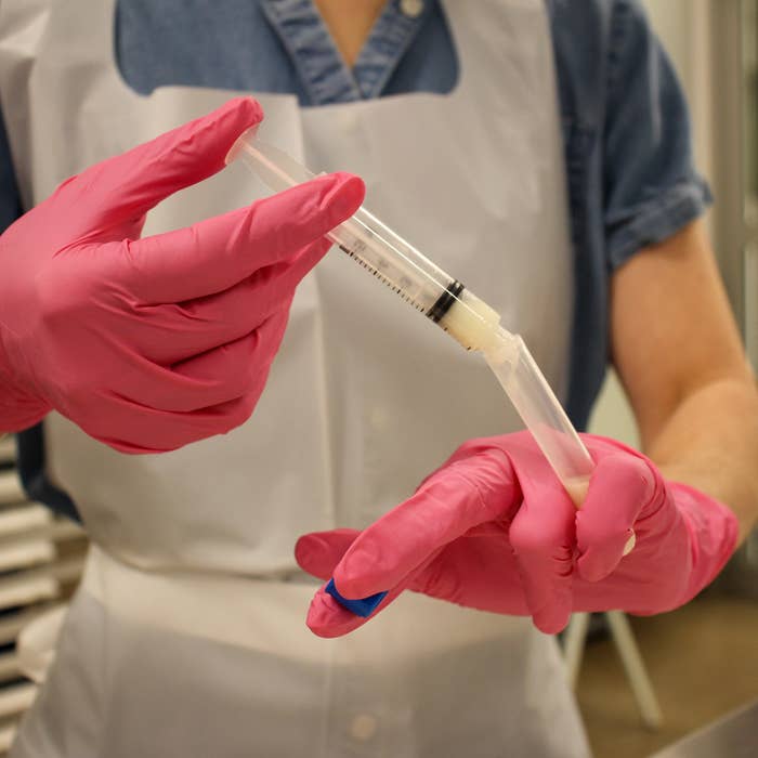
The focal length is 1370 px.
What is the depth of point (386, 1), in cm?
68.3
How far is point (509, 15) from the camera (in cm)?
70.0
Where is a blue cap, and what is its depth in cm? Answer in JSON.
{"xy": [358, 603], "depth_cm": 47.9}
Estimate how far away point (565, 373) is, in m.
0.722
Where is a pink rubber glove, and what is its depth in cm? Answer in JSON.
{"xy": [530, 539], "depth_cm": 50.1}
